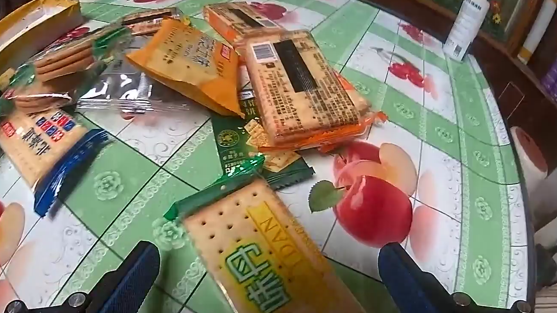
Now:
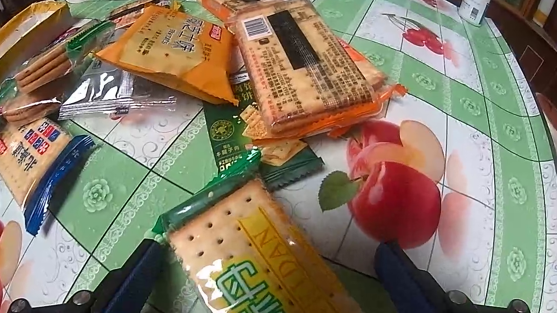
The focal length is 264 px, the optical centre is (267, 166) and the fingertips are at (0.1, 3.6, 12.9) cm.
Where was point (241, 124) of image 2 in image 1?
[245, 134]
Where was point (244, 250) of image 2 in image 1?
[250, 234]
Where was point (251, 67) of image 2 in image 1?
[258, 86]
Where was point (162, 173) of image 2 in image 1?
[172, 170]
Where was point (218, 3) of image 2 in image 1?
[225, 24]
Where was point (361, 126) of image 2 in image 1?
[346, 145]
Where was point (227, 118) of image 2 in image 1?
[233, 128]
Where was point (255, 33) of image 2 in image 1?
[262, 56]
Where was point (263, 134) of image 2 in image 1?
[265, 144]
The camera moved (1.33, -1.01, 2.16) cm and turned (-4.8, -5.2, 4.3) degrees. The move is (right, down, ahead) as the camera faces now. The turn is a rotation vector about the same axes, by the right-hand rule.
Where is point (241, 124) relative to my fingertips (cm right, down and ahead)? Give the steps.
Match in image 1: (245, 134)
Lens distortion: small
Without the rotation = (245, 134) rotated by (4.8, 5.2, -4.3) degrees = (266, 112)
Disparity in x = 266 - 241 = 25 px
Pixels from centre = 266 - 267 = -1 px
Depth = (focal length * move right - pixels from centre * move ahead) / disparity = (264 * 1.33 - (-1) * 2.16) / 25 = (351.12 - (-2.16)) / 25 = 353.28 / 25 = 14.1 cm
Right of the camera = (x - centre x) * depth / focal length = (241 - 267) * 14.1 / 264 = -1.4 cm
Down from the camera = (y - centre y) * depth / focal length = (124 - 166) * 14.1 / 264 = -2.2 cm
From the fingertips = (right, down, depth) - fingertips = (-1.4, -2.2, 14.1) - (0.1, 3.6, 12.9) = (-1.5, -5.8, 1.2) cm
Is that point where the fingertips would close? no
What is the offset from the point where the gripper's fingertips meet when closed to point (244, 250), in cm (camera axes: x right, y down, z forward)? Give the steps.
Match in image 1: (250, 234)
Lens distortion: small
Without the rotation = (250, 234) rotated by (4.8, 5.2, -4.3) degrees = (278, 211)
Disparity in y = 211 - 250 = -39 px
Pixels from centre = 211 - 166 = 45 px
Depth = (focal length * move down - pixels from centre * move ahead) / disparity = (264 * (-1.01) - 45 * 2.16) / (-39) = (-266.64 - 97.2) / (-39) = -363.84 / (-39) = 9.3 cm
Right of the camera ≈ -0.9 cm
Down from the camera ≈ 3.1 cm
From the fingertips = (right, down, depth) - fingertips = (-0.9, 3.1, 9.3) - (0.1, 3.6, 12.9) = (-1.0, -0.5, -3.6) cm
Is that point where the fingertips would close? maybe
